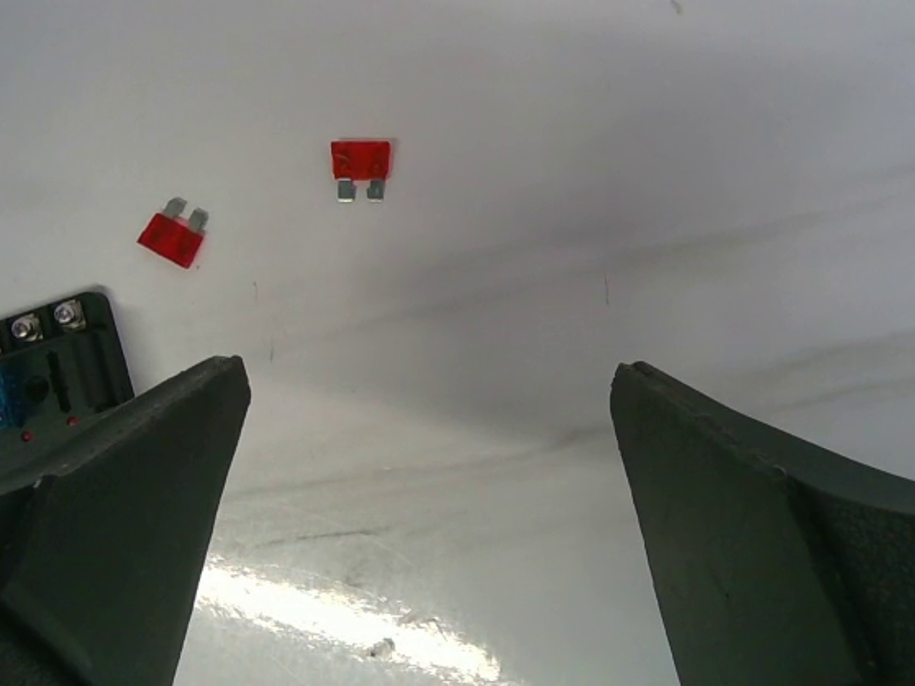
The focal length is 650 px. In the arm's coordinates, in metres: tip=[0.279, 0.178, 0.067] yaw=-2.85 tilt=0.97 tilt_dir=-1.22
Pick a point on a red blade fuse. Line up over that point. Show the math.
Red blade fuse: at (361, 160)
Spot straight below the gripper: (438, 369)
Offset right in the picture ≈ -0.024 m
Offset up in the picture ≈ 0.067 m
Picture right, in the arm's axes = (cos(yaw), sin(yaw)) = (cos(-2.85), sin(-2.85)) = (-0.958, -0.287)
Picture up, in the arm's axes = (-sin(yaw), cos(yaw)) = (0.287, -0.958)
Move = offset right × picture right + offset up × picture up = -0.024 × (-0.958, -0.287) + 0.067 × (0.287, -0.958) = (0.042, -0.057) m
Target = tip + move = (0.279, 0.178) + (0.042, -0.057) = (0.321, 0.121) m
Distance to move = √(0.042² + (-0.057)²) = 0.071 m
Lined up before the move (within 0.02 m)? 0.071 ≥ 0.02, so no
